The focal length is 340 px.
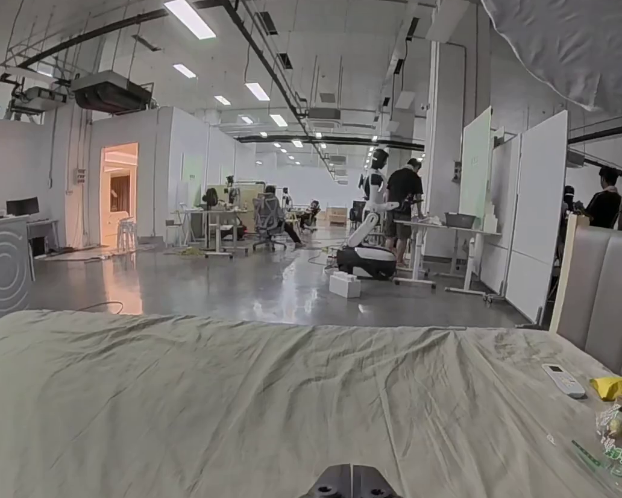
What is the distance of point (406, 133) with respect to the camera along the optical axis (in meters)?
7.120

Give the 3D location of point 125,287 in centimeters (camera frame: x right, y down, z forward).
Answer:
(-218.3, 35.1, 367.4)

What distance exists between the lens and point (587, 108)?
85.7cm

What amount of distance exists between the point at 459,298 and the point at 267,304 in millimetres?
1982

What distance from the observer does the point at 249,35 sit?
5.047 meters

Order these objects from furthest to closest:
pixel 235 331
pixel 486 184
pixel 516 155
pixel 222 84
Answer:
pixel 222 84
pixel 486 184
pixel 516 155
pixel 235 331

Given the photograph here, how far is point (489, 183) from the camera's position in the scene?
350.8 cm

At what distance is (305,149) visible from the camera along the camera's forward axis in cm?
752.9

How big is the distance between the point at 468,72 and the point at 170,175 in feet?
19.935

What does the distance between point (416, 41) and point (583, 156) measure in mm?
5232

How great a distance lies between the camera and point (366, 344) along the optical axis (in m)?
0.795

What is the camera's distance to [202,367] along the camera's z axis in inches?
25.62

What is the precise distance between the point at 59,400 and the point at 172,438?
27.0 cm

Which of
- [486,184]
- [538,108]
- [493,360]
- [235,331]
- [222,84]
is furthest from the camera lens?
[222,84]

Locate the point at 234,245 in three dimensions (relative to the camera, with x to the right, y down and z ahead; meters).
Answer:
(-1.369, -0.088, 6.123)

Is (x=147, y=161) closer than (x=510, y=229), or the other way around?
(x=510, y=229)

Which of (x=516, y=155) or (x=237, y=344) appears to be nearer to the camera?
(x=237, y=344)

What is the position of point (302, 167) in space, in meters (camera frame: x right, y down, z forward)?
(-0.212, -1.782, 7.452)

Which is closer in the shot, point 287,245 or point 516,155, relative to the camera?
point 516,155

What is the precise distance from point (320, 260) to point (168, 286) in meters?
2.357

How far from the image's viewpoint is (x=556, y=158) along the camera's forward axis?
2191 mm

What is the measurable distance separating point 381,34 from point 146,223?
239.78 inches

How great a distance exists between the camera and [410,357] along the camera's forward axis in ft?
2.336
